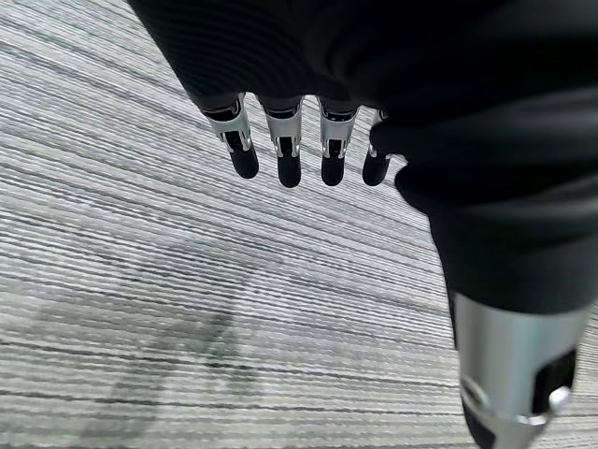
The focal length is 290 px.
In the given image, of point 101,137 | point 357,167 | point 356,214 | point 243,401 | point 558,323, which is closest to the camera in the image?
point 558,323

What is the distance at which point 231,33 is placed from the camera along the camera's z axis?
69 millimetres

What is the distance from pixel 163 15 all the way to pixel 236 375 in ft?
0.82

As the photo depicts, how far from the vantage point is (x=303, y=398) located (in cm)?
27.3

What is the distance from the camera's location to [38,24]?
30.5 cm

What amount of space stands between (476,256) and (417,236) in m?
0.44

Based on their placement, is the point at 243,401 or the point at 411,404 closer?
the point at 243,401

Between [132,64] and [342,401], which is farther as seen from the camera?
[132,64]

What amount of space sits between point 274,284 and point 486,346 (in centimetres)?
25.3

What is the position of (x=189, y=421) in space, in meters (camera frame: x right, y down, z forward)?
(-0.088, 0.136, 0.223)

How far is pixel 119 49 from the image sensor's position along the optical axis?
0.35 meters

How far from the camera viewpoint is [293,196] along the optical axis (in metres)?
0.38

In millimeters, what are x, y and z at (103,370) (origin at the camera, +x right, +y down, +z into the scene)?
(-145, 93, 210)

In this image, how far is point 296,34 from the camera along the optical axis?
0.211 feet

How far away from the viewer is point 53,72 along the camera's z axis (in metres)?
0.29

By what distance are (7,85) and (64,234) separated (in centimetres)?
16.0

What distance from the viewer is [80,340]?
211mm

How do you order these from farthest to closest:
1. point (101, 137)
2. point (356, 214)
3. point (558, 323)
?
point (356, 214), point (101, 137), point (558, 323)

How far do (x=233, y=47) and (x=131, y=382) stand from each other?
0.23m

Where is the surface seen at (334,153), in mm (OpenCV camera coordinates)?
(17, -51, 170)

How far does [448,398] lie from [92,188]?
448 millimetres

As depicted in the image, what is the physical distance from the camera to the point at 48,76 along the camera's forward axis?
0.29 metres

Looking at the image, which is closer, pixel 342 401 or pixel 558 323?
pixel 558 323
